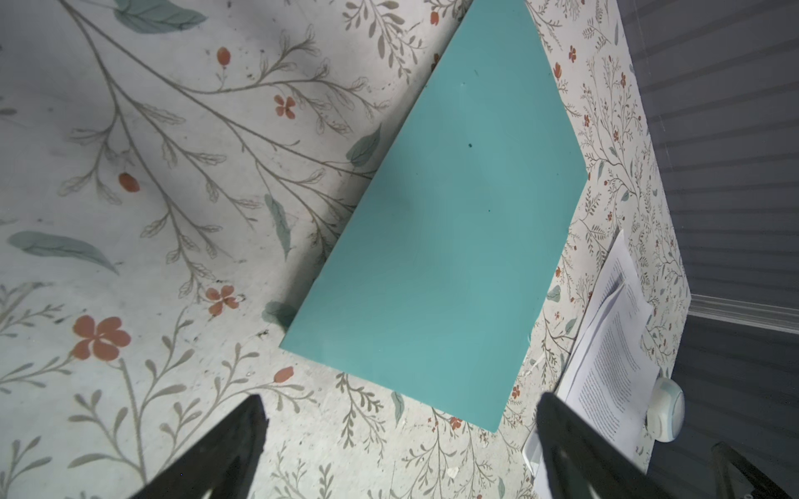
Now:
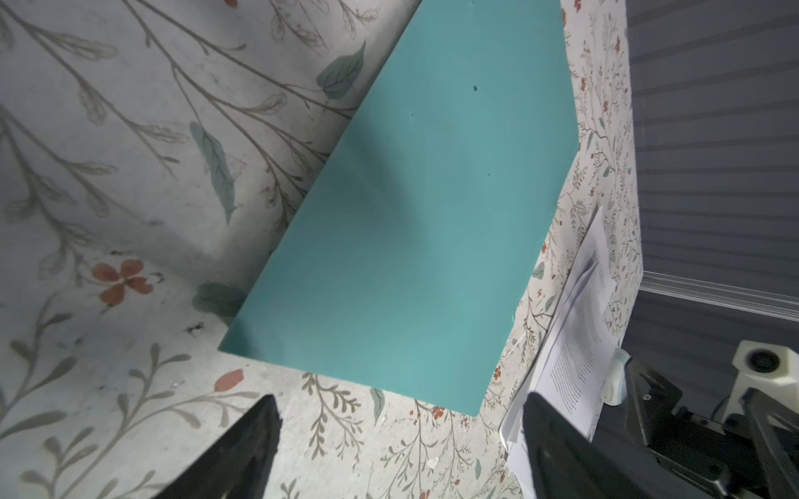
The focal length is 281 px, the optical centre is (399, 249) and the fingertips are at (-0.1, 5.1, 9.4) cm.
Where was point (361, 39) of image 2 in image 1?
[378, 122]
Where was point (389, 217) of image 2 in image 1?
[408, 246]
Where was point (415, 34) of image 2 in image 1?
[419, 113]
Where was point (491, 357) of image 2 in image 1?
[508, 375]
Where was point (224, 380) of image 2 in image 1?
[280, 374]
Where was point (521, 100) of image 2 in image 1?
[516, 147]
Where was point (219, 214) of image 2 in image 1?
[281, 253]
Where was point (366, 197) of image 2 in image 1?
[388, 232]
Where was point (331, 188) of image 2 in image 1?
[361, 227]
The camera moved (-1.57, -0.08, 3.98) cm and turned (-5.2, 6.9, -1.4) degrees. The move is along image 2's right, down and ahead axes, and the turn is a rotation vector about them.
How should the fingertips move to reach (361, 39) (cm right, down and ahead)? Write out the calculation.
In image 1: (378, 122)
Lens distortion: small
With the camera's turn undone = (378, 122) rotated by (5.2, -6.9, 1.4) degrees = (345, 87)
Parallax in y = 87 - 39 = 48 px
Pixels from centre = 87 - 249 = -162 px
Depth = (focal length * move down - pixels from centre * move ahead) / parallax = (281 * (-0.08) - (-162) * 3.98) / 48 = (-22.48 - (-644.76)) / 48 = 622.28 / 48 = 13.0 cm
Right of the camera ≈ -1.8 cm
Down from the camera ≈ -9.1 cm
From the fingertips = (right, down, depth) - fingertips = (-1.8, -9.1, 13.0) - (-0.1, 5.1, 9.4) = (-1.7, -14.2, 3.6) cm
Would the fingertips close on that exact spot? no
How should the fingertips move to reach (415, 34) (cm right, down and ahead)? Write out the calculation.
In image 1: (419, 113)
Lens distortion: small
With the camera's turn undone = (419, 113) rotated by (5.2, -6.9, 1.4) degrees = (389, 80)
Parallax in y = 80 - 34 = 46 px
Pixels from centre = 80 - 249 = -169 px
Depth = (focal length * move down - pixels from centre * move ahead) / parallax = (281 * (-0.08) - (-169) * 3.98) / 46 = (-22.48 - (-672.62)) / 46 = 650.14 / 46 = 14.1 cm
Right of the camera ≈ 0.8 cm
Down from the camera ≈ -10.1 cm
From the fingertips = (right, down, depth) - fingertips = (0.8, -10.1, 14.1) - (-0.1, 5.1, 9.4) = (0.9, -15.2, 4.7) cm
Would the fingertips close on that exact spot? no
